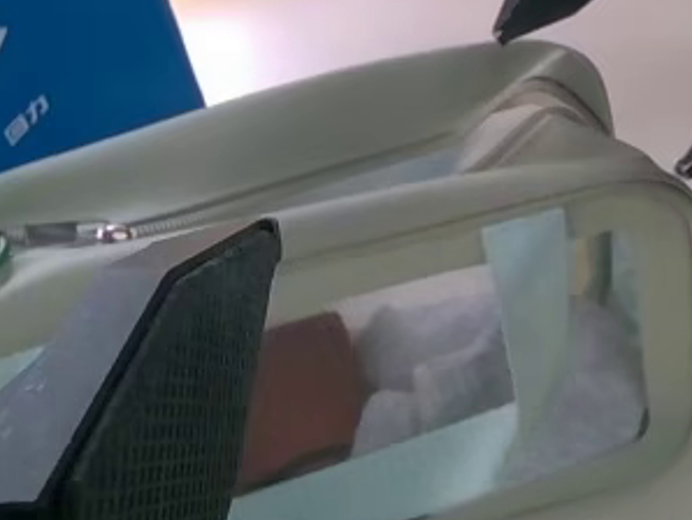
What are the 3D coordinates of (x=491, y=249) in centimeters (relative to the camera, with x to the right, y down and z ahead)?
(4.0, -0.3, 25.4)

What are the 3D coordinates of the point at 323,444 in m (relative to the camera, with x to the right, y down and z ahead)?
(-0.006, 0.061, 0.318)

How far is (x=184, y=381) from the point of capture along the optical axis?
3.12 inches

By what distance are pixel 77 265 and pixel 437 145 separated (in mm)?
112

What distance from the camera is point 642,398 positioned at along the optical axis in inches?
12.27

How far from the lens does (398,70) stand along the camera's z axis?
0.971ft

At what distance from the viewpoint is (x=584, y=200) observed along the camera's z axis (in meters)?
0.250

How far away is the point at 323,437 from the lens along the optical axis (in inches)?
12.66

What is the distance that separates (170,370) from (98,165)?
0.222 meters

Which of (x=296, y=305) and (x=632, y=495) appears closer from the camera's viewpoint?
(x=296, y=305)

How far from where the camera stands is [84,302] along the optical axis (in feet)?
0.263

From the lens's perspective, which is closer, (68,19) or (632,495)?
(632,495)

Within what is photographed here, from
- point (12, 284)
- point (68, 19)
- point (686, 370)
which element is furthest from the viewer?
point (68, 19)

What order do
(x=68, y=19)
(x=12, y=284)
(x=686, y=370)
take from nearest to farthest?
(x=12, y=284) → (x=686, y=370) → (x=68, y=19)

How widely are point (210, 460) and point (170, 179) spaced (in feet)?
0.696

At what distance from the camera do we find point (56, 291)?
25.6 centimetres

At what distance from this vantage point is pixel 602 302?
0.292m

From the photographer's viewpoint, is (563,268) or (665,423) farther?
(665,423)

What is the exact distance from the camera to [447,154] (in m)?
0.288

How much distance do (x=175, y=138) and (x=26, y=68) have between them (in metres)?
0.153

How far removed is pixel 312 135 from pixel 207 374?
21.7 cm

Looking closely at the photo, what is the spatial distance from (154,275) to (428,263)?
0.586 ft

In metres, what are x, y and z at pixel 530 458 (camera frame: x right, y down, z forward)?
(0.064, 0.069, 0.320)
